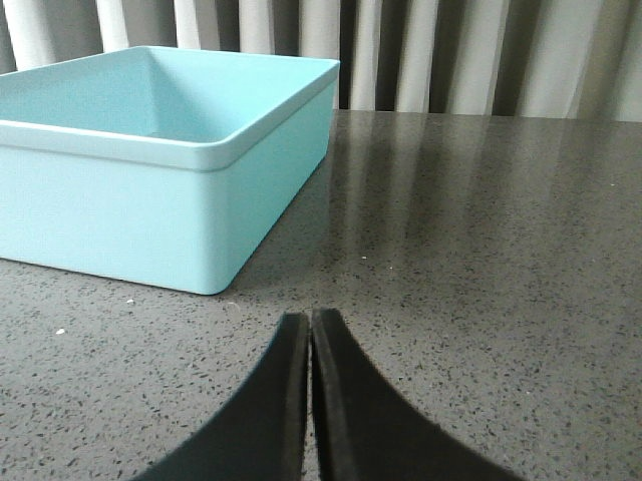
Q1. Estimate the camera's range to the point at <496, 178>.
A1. The camera is 501 mm from the point at <496, 178>.

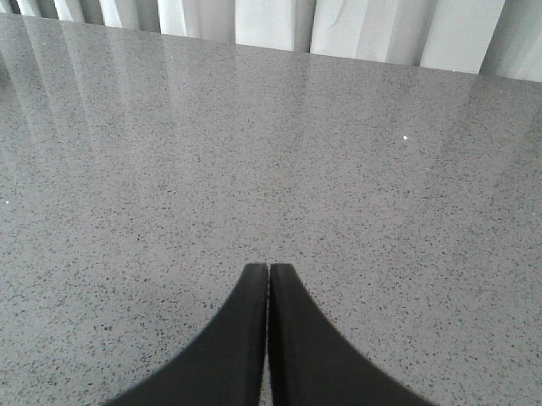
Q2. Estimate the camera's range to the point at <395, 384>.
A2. The camera is 63 mm from the point at <395, 384>.

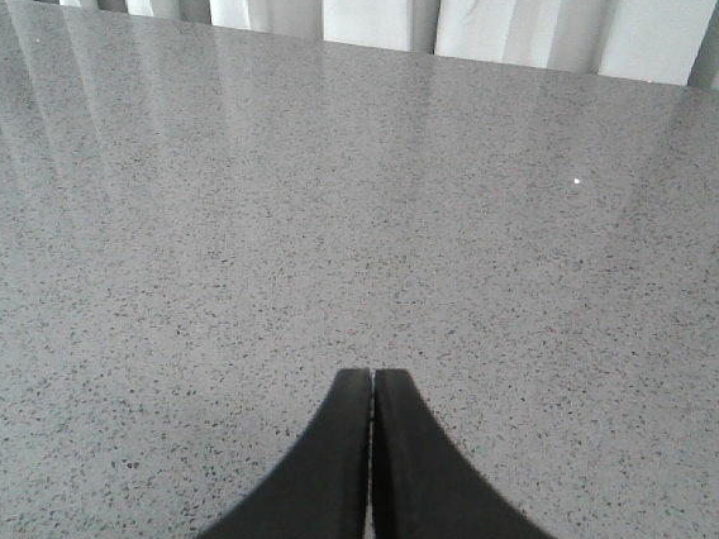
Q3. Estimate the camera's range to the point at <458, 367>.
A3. The camera is 396 mm from the point at <458, 367>.

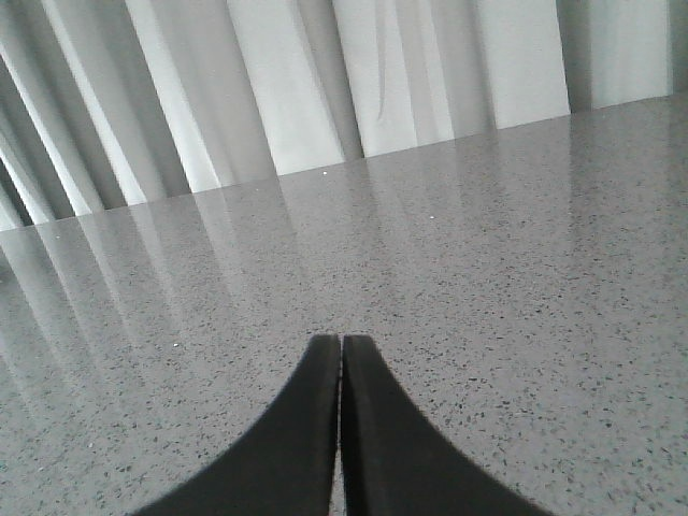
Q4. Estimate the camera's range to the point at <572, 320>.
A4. The camera is 304 mm from the point at <572, 320>.

